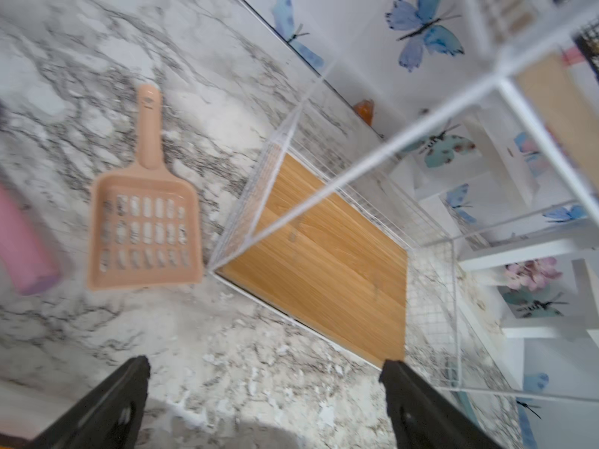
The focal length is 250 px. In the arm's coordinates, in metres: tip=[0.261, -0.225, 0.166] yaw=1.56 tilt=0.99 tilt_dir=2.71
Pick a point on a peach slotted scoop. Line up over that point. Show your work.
Peach slotted scoop: at (145, 242)
Going straight down, the gripper lands at: (168, 356)
Gap right in the image ≈ -0.034 m
Gap up in the image ≈ 0.090 m
Image right, in the arm's axes = (cos(yaw), sin(yaw)) = (cos(1.56), sin(1.56)) = (0.011, 1.000)
Image up, in the arm's axes = (-sin(yaw), cos(yaw)) = (-1.000, 0.011)
Move = gap right × image right + gap up × image up = -0.034 × (0.011, 1.000) + 0.090 × (-1.000, 0.011) = (-0.090, -0.033) m
Goal = tip + move = (0.261, -0.225) + (-0.090, -0.033) = (0.171, -0.258) m
Length of the move = √((-0.090)² + (-0.033)²) = 0.096 m
Lined up before moving (within 0.02 m)? 0.096 ≥ 0.02, so no
